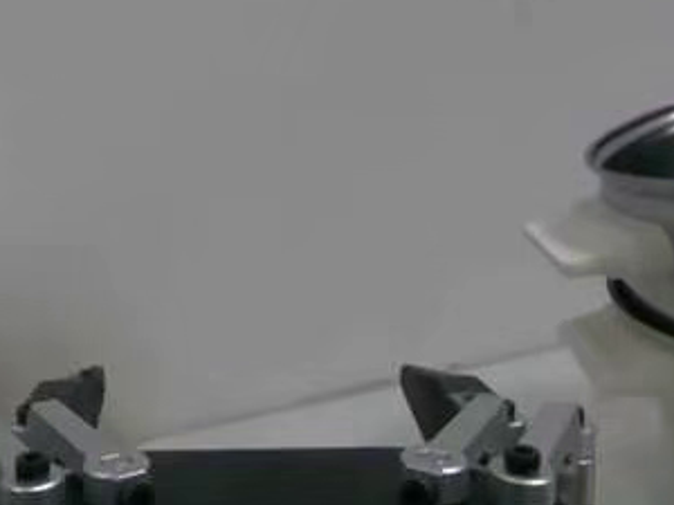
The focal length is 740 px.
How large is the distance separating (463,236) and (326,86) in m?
0.184

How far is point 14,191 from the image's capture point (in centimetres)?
66.4

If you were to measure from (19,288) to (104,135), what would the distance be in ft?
0.576

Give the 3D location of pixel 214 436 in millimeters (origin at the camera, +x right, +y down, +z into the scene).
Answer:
(-117, 173, 697)

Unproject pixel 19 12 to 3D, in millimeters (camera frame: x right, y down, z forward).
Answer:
(-289, -219, 625)

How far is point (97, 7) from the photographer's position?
628mm

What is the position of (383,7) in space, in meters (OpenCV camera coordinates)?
(0.038, -0.212, 0.641)

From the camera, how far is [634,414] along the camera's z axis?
1.926ft

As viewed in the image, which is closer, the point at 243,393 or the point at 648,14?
the point at 648,14

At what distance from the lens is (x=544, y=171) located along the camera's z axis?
2.236 feet

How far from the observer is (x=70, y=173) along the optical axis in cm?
66.2

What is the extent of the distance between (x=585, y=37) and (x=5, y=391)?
0.634 metres

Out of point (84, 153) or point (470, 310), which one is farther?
point (470, 310)

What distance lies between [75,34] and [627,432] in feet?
1.798

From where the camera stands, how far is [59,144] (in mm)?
655

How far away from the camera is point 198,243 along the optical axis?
68.4 cm

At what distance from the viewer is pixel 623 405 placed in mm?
600

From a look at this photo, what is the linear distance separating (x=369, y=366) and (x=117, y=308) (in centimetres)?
24.7

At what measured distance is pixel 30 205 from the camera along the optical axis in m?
0.667

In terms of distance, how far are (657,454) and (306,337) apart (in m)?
0.302

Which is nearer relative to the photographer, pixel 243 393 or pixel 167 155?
pixel 167 155
